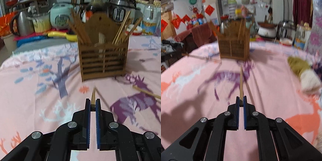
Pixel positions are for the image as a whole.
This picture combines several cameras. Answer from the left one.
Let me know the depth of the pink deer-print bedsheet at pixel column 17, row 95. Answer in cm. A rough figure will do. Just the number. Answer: 32
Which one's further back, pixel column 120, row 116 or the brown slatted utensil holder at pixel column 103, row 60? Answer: brown slatted utensil holder at pixel column 103, row 60
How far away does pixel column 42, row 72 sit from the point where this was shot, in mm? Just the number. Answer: 406
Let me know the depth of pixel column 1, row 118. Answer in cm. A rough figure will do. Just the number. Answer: 25
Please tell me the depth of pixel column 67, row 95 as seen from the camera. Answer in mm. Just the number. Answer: 312
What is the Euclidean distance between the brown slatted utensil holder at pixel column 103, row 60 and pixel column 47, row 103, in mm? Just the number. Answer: 197
